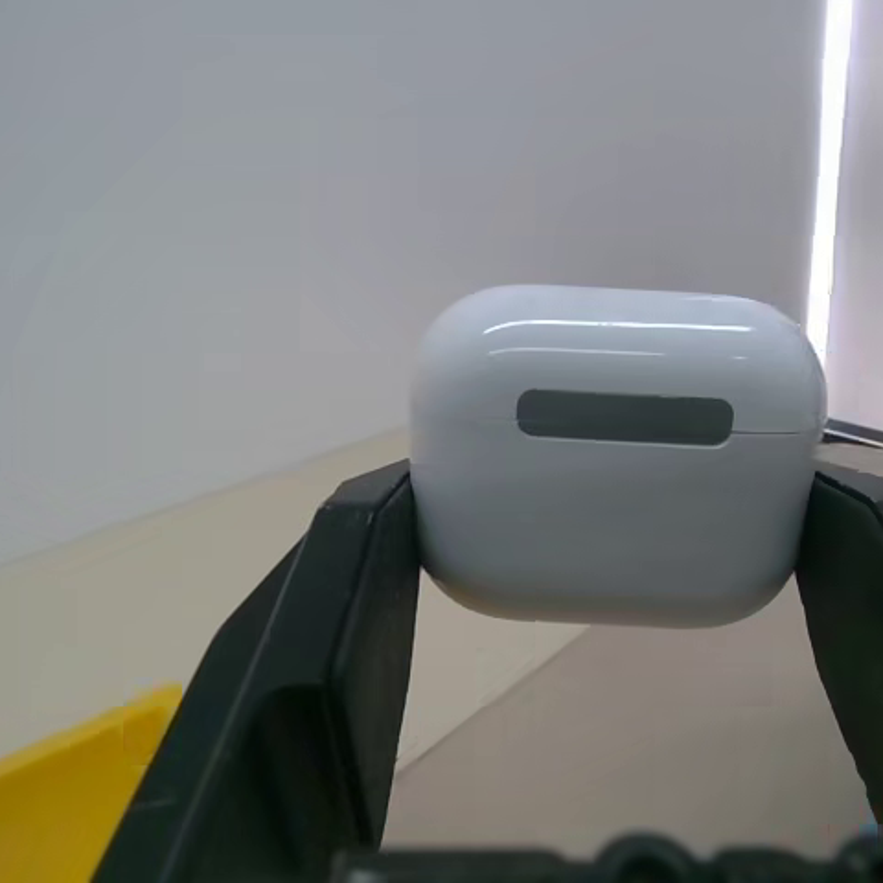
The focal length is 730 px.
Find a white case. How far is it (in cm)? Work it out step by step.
Location: (615, 440)
Endpoints: (412, 446), (813, 466)
Size in the image = √((813 − 412)² + (466 − 446)²) = 401 px
Physical size ≈ 4.7 cm
Depth = focal length × physical size ÷ size in the image = 730 × 4.7 ÷ 401 = 8.6 cm
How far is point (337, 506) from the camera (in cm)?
8.4
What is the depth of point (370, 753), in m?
0.068
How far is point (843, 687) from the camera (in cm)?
7.9
